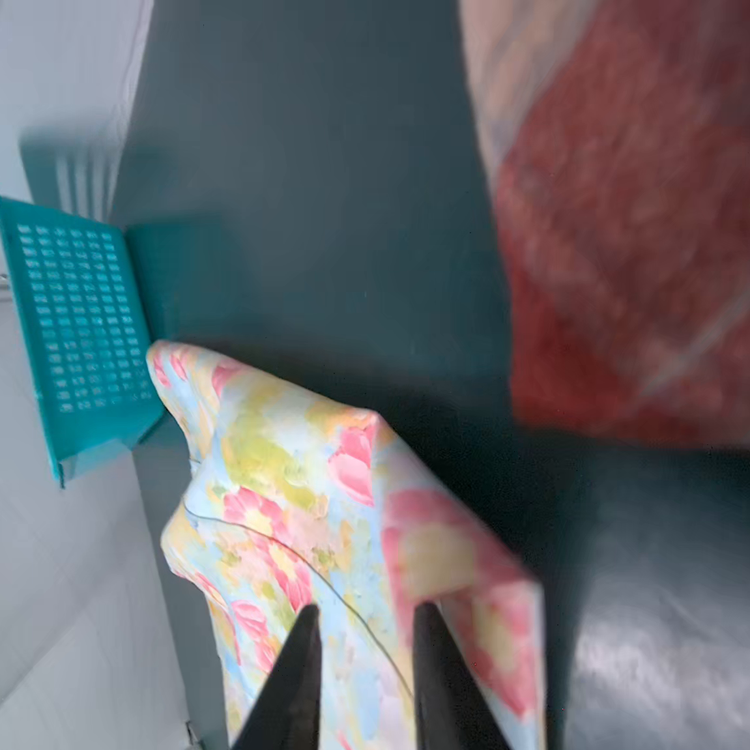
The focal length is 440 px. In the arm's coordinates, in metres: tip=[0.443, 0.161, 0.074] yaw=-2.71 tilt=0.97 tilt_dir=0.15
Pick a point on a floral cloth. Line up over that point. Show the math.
Floral cloth: pixel (317, 517)
Going straight down, the gripper lands at: (524, 533)
Offset right in the image ≈ -0.085 m
Offset up in the image ≈ -0.027 m, after correcting for the viewing angle (in raw pixels, the point is above the landing spot)
Image right, in the arm's axes = (cos(yaw), sin(yaw)) = (cos(-2.71), sin(-2.71)) = (-0.908, -0.418)
Image up, in the arm's axes = (-sin(yaw), cos(yaw)) = (0.418, -0.908)
Move = offset right · image right + offset up · image up = -0.085 · (-0.908, -0.418) + (-0.027) · (0.418, -0.908) = (0.066, 0.060) m
Target = tip + move = (0.443, 0.161) + (0.066, 0.060) = (0.509, 0.221) m
Distance to move = √(0.066² + 0.060²) = 0.089 m
Already lined up (within 0.02 m)? 0.089 ≥ 0.02, so no
